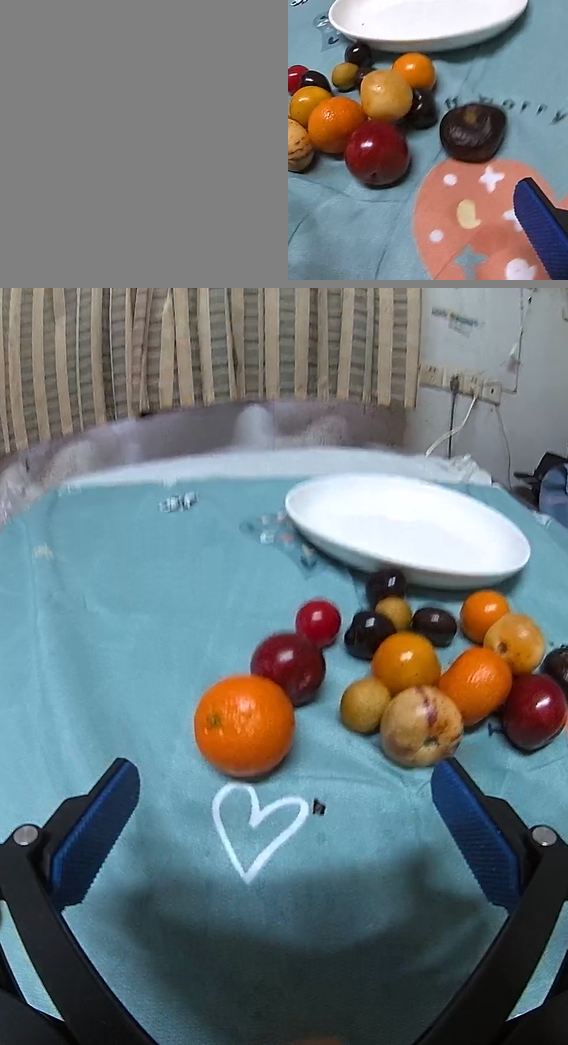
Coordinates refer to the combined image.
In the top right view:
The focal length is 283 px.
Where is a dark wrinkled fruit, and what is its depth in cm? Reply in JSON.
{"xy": [473, 132], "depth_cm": 17.8}
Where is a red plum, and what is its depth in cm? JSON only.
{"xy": [377, 153], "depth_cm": 16.7}
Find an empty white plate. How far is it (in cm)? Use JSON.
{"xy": [429, 8], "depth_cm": 37.5}
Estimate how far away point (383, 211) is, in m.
0.165
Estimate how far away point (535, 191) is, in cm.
9.2
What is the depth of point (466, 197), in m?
0.160
